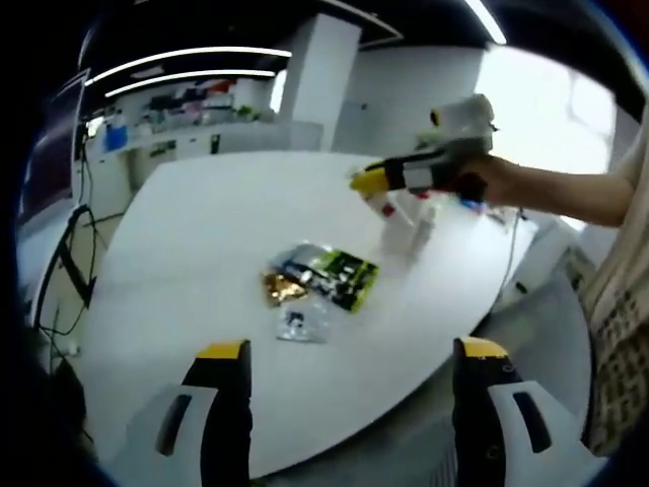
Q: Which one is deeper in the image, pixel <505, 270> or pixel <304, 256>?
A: pixel <505, 270>
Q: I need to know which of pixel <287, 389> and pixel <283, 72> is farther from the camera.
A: pixel <283, 72>
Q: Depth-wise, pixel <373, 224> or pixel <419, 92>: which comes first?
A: pixel <373, 224>
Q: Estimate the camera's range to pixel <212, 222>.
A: 395 millimeters
